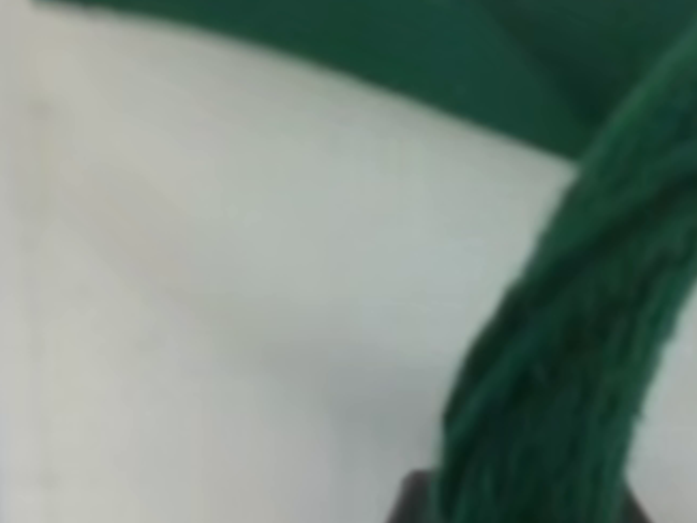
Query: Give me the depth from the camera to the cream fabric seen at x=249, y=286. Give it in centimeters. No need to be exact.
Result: 24 centimeters.
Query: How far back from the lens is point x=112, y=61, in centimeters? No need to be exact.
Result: 23 centimeters.
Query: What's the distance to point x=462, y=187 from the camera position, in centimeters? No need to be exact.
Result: 23 centimeters.
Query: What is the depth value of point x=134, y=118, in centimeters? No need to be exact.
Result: 23 centimeters.
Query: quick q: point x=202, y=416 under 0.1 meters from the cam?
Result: Nope.
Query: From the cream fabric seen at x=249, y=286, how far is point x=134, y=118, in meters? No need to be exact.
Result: 0.04 meters.
